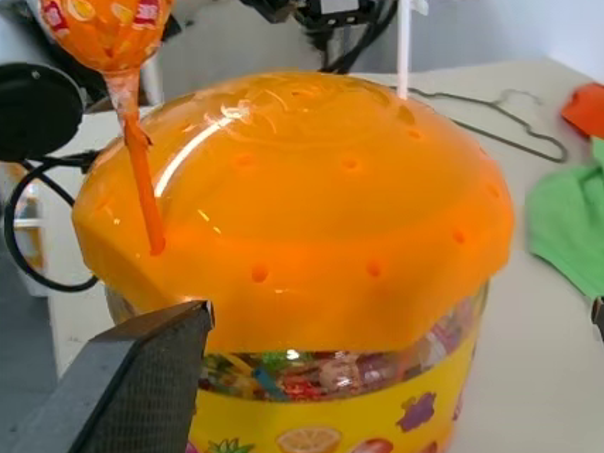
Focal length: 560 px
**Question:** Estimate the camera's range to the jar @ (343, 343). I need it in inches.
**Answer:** 6.2 in

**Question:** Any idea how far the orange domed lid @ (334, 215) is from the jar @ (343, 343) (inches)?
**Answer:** 1.4 in

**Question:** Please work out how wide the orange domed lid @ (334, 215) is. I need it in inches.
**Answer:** 5.3 in

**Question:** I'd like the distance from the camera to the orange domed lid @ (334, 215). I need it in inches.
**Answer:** 6.0 in

